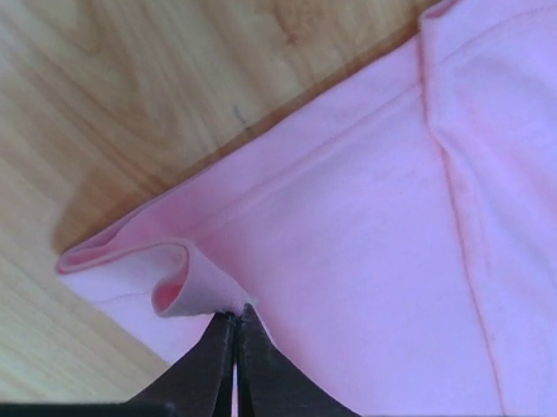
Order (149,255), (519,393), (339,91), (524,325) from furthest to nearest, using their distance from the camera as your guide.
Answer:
(519,393)
(524,325)
(339,91)
(149,255)

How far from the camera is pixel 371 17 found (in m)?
0.178

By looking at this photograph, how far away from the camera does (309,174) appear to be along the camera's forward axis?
0.195 m

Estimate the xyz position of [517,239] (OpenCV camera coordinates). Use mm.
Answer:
(119, 16, 254)

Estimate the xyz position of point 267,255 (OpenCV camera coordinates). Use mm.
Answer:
(-5, 20, 204)

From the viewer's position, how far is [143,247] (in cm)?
16.7

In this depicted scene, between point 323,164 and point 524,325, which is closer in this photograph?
point 323,164

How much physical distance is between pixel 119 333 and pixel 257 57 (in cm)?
11.9

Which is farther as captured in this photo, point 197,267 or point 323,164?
point 323,164

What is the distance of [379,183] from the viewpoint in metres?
0.210

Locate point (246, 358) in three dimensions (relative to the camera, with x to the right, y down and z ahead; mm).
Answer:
(-6, 30, 97)

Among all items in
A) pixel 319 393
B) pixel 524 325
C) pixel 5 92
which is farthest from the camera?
pixel 524 325

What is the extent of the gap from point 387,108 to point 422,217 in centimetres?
5.9

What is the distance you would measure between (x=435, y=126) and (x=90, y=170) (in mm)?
133

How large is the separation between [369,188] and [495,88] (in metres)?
0.062

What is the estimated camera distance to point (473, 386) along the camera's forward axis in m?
0.312

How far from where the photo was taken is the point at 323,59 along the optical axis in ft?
0.582

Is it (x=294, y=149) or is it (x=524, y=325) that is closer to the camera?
(x=294, y=149)

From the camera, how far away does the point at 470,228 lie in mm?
238

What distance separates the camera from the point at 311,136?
0.617ft

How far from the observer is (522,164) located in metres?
0.231

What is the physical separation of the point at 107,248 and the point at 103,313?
3.1cm
